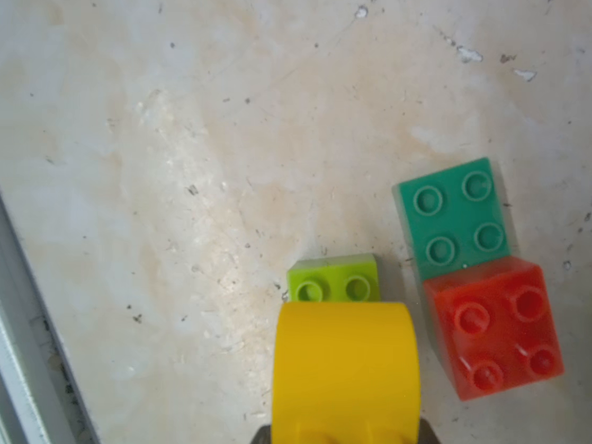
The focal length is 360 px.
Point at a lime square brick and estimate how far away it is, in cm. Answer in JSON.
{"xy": [334, 280], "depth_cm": 12.0}
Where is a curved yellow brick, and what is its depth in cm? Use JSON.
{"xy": [347, 367], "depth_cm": 7.2}
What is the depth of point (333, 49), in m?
0.135
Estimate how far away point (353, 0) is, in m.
0.133
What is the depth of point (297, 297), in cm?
12.1
